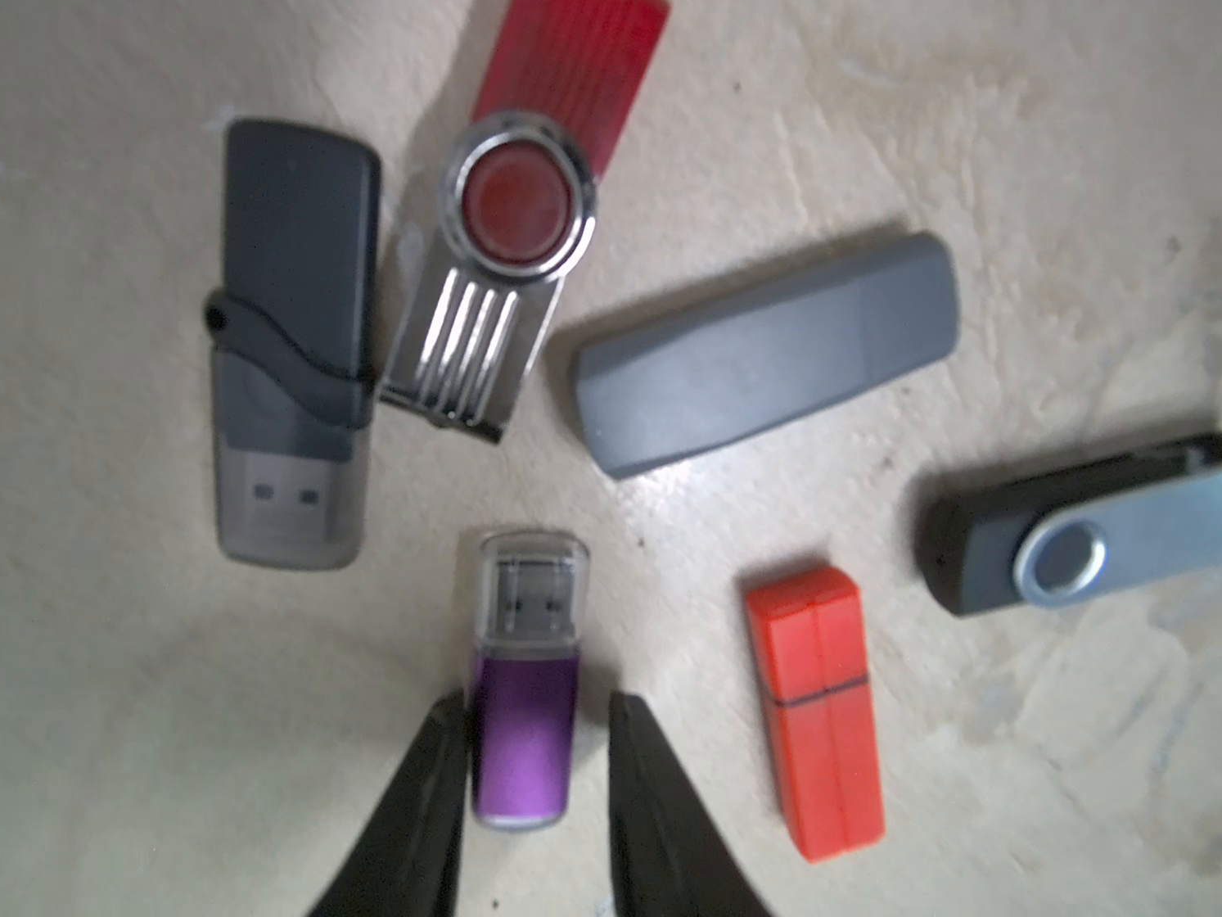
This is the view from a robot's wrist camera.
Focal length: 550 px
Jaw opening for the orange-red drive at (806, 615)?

around 19mm

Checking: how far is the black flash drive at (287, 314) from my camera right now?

around 68mm

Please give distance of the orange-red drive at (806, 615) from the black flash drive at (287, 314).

around 87mm

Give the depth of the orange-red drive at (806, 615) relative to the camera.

around 88mm

